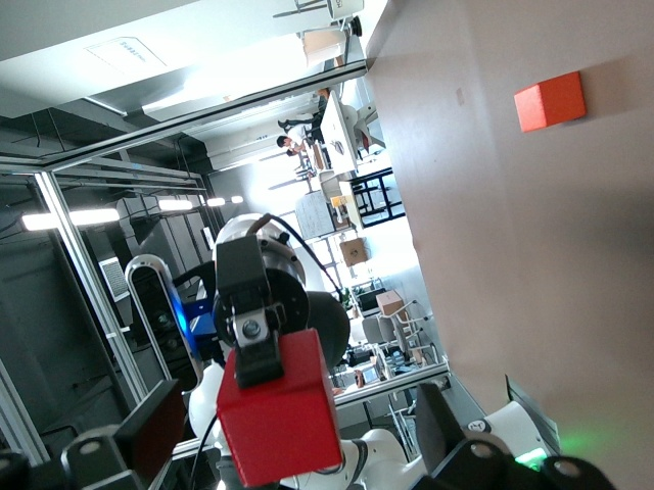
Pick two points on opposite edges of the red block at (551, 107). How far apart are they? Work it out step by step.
Physical size: about 4.8 cm
Edge pixels: (544, 81), (556, 123)
Size in pixels = sqrt((556 - 544)^2 + (123 - 81)^2) = 44 px
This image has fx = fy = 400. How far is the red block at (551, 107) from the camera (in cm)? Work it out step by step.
Depth = focal length * physical size / size in pixels = 400 * 4.8 / 44 = 43.6 cm
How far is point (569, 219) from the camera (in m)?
0.522
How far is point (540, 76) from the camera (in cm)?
49.5
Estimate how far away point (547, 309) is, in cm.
64.8
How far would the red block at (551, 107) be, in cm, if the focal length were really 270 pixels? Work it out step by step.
Depth = focal length * physical size / size in pixels = 270 * 4.8 / 44 = 29.5 cm
